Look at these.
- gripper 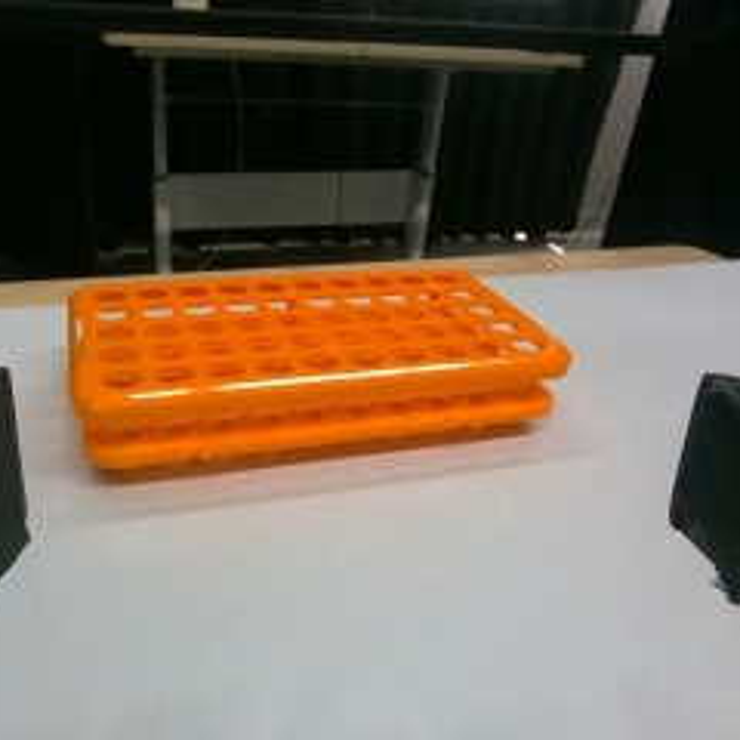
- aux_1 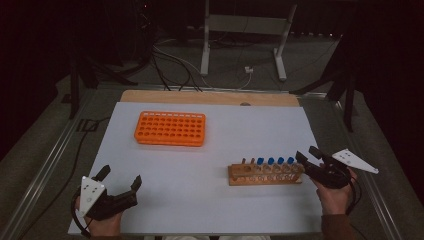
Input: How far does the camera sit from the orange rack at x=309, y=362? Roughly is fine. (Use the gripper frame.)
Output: ~13 inches
